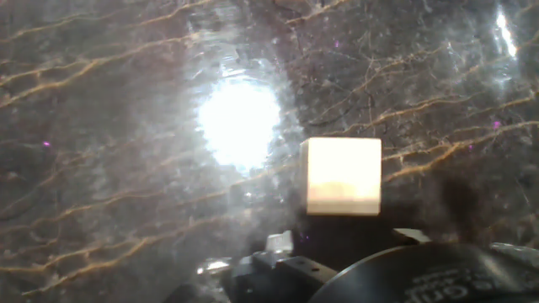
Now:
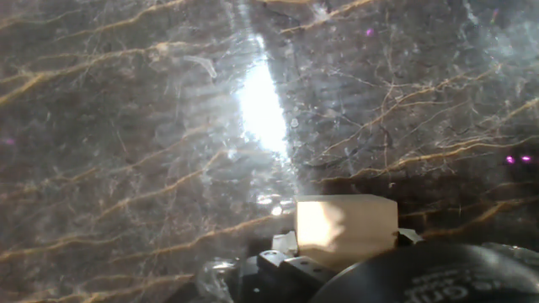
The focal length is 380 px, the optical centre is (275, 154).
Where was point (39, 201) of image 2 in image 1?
[96, 164]
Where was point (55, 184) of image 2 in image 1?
[109, 150]
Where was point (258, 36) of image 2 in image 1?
[270, 26]
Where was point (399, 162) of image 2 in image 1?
[380, 118]
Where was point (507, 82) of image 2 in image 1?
[455, 54]
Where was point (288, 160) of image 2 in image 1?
[296, 120]
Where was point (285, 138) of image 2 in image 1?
[293, 104]
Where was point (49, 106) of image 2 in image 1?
[102, 86]
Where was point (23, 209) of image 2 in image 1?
[82, 171]
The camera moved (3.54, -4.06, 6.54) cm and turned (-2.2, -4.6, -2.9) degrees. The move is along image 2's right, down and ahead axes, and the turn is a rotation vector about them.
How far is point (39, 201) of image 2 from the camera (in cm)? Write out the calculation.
Match in image 1: (96, 164)
Lens distortion: small
Without the rotation = (96, 164) rotated by (2.2, 4.6, 2.9) degrees = (132, 141)
Shift in x = 132 - 39 = 93 px
Pixels from centre = 132 - 275 = -143 px
Depth = (focal length * move right - pixels from centre * move ahead) / shift = (380 * 3.54 - (-143) * 6.54) / 93 = (1345.2 - (-935.22)) / 93 = 2280.42 / 93 = 24.5 cm
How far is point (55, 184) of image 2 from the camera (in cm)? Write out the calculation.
Match in image 1: (109, 150)
Lens distortion: small
Without the rotation = (109, 150) rotated by (2.2, 4.6, 2.9) degrees = (145, 128)
Shift in x = 145 - 55 = 90 px
Pixels from centre = 145 - 275 = -130 px
Depth = (focal length * move right - pixels from centre * move ahead) / shift = (380 * 3.54 - (-130) * 6.54) / 90 = (1345.2 - (-850.2)) / 90 = 2195.4 / 90 = 24.4 cm
